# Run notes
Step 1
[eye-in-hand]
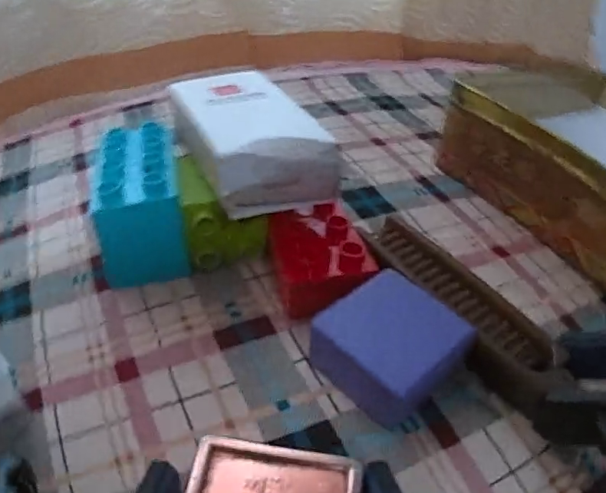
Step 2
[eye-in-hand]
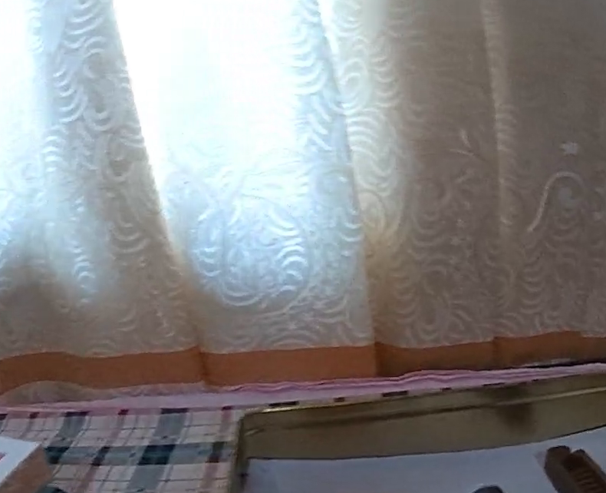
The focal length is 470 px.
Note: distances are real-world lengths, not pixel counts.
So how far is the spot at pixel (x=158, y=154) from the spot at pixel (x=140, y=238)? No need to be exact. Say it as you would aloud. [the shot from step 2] Sixty-four millimetres
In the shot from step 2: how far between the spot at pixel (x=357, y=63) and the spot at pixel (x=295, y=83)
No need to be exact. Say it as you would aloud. Sixty-four millimetres
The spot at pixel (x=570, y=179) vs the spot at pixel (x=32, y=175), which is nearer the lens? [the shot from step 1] The spot at pixel (x=570, y=179)
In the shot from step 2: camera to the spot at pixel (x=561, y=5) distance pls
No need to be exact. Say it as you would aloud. Three hundred six millimetres
